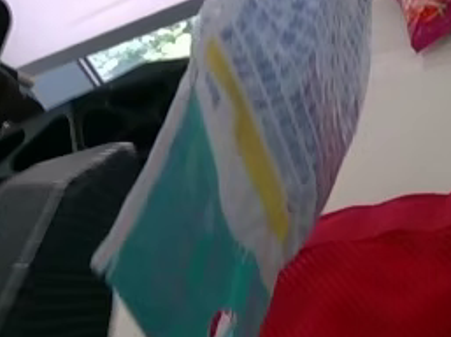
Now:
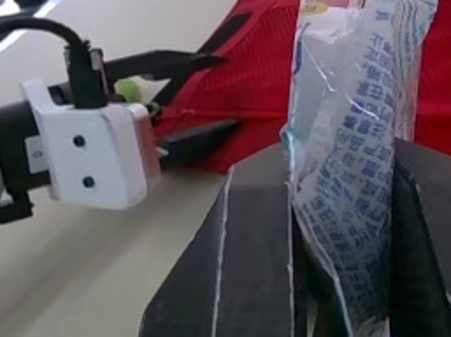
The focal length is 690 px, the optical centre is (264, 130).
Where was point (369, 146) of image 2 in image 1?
moved
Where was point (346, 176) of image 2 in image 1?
moved
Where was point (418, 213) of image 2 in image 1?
on the gripper
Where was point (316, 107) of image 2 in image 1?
moved
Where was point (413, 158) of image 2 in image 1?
on the gripper
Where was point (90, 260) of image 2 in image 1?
out of view
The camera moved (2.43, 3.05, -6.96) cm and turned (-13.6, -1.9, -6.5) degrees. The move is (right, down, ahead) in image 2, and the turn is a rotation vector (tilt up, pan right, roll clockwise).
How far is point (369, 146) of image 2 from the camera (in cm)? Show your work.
Match in image 1: it moved, so can't triangulate
Depth by eye ≈ 7.5 cm
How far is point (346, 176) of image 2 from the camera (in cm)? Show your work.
Match in image 1: it moved, so can't triangulate
Depth by eye ≈ 7.2 cm
